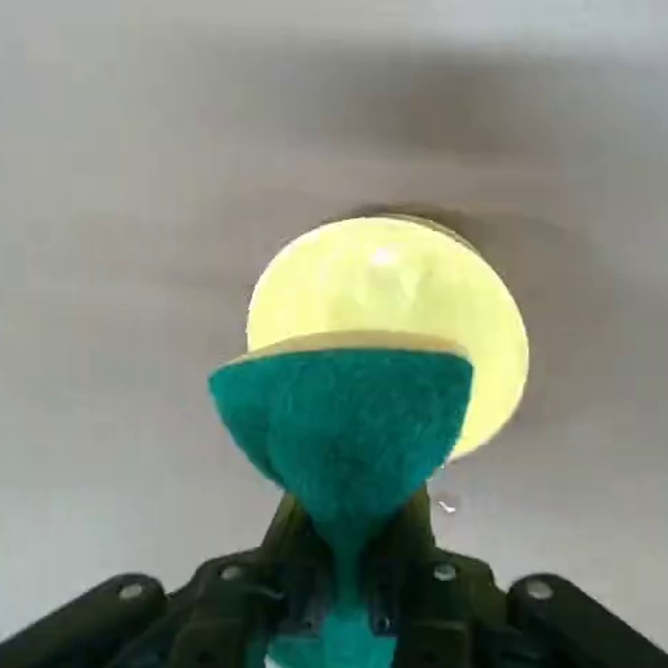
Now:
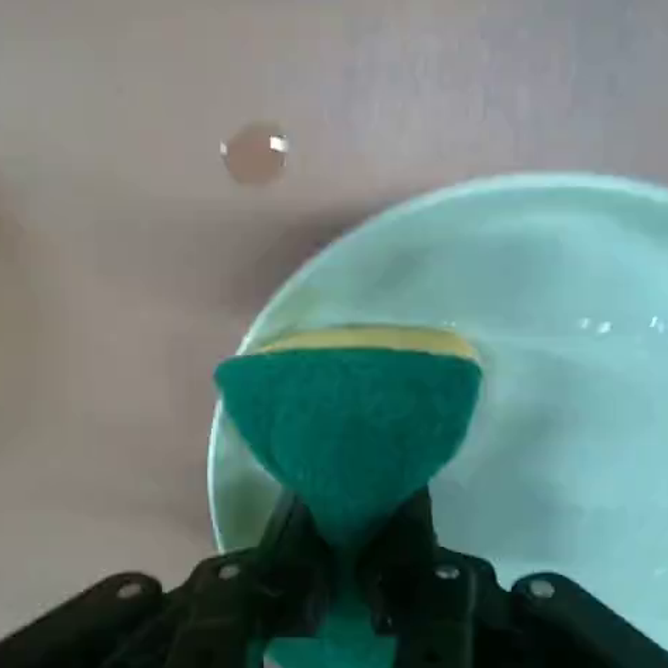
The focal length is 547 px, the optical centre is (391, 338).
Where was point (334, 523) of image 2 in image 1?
moved
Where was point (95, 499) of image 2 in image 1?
[619, 455]
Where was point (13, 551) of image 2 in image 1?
[540, 485]
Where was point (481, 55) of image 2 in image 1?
out of view
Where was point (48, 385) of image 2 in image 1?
[610, 386]
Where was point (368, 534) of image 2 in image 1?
moved
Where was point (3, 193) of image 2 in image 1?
[622, 265]
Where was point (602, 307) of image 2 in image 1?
out of view
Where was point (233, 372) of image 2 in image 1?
moved
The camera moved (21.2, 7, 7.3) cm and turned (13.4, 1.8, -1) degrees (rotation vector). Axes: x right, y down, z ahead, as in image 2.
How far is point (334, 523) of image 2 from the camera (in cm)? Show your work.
Same point in image 1: it moved, so can't triangulate
Estimated depth: about 12.1 cm
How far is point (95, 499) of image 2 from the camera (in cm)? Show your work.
Same point in image 1: (619, 455)
Lens distortion: small
With the camera's turn undone = (619, 455) rotated by (-13.4, -1.8, 1) degrees = (614, 600)
Shift in x = 614 - 95 = 519 px
Pixels from centre = 614 - 391 = 223 px
Depth = (focal length * move right - pixels from centre * move ahead) / shift = (547 * 21.2 - 223 * 7.3) / 519 = (11596.4 - 1627.9) / 519 = 9968.5 / 519 = 19.2 cm
